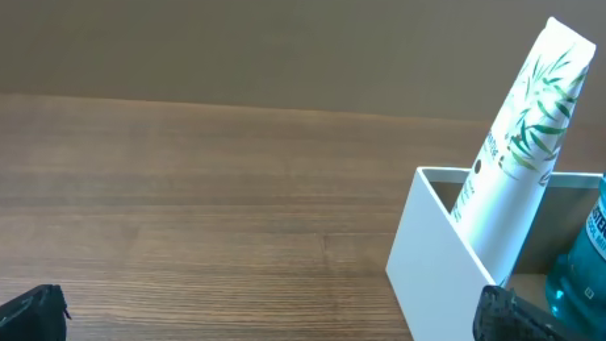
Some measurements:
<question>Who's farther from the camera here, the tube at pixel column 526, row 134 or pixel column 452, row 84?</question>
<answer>I'd go with pixel column 452, row 84.</answer>
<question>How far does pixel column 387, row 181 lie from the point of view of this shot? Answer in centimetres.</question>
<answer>48.6 centimetres.</answer>
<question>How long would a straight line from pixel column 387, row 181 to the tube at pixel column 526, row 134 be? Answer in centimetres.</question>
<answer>Just about 26.7 centimetres.</answer>
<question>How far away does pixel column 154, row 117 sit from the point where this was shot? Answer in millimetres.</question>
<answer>That's 550 millimetres.</answer>
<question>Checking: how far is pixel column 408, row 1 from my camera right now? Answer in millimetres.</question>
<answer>562 millimetres, roughly.</answer>
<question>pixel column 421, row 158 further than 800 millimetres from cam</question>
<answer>no</answer>
